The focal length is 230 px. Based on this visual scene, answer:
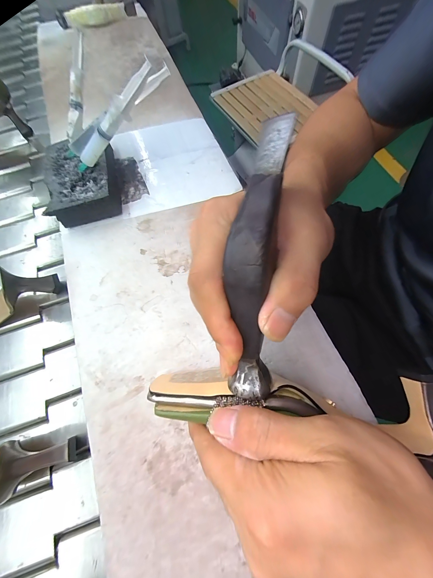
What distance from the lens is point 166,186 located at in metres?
0.322

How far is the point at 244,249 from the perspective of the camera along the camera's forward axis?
11.3 cm

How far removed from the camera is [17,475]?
0.211 metres

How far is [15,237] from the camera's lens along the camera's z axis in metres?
0.371

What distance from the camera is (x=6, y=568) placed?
220mm

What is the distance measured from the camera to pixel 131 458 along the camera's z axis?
20.1 cm

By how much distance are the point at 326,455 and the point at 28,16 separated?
1.318 meters

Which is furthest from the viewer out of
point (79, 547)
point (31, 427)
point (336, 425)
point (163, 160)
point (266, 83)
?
point (266, 83)

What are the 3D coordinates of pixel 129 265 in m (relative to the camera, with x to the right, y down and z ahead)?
(-0.104, -0.028, 0.273)

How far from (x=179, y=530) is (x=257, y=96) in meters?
1.140

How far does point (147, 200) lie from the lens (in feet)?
1.028

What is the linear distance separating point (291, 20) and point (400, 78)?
119.1 cm

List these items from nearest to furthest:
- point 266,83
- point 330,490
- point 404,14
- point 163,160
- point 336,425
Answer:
1. point 330,490
2. point 336,425
3. point 163,160
4. point 266,83
5. point 404,14

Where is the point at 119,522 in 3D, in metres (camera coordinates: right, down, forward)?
(-0.079, 0.190, 0.186)

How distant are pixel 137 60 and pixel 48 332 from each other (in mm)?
535

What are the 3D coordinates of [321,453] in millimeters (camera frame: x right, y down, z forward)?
(48, 75, 105)

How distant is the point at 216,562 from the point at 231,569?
0.039 feet

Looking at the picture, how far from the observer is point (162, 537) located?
181 millimetres

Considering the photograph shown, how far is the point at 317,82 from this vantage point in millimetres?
1145

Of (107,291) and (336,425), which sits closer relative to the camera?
(336,425)

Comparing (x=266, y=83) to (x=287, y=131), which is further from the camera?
(x=266, y=83)

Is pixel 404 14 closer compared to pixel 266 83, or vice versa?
pixel 266 83

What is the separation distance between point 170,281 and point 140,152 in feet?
0.715
